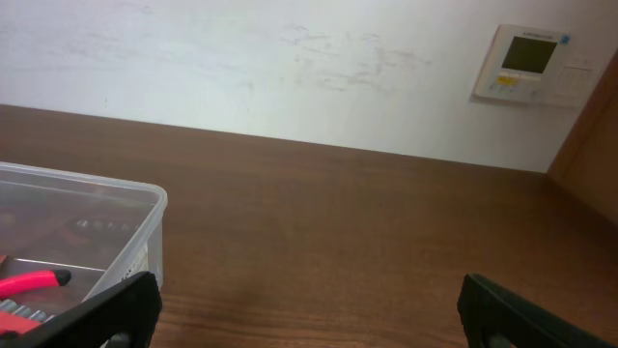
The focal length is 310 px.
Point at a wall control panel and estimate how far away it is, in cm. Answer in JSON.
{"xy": [528, 64], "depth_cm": 55.5}
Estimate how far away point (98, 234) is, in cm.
27.9
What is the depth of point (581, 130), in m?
0.608
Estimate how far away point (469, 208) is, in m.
0.499
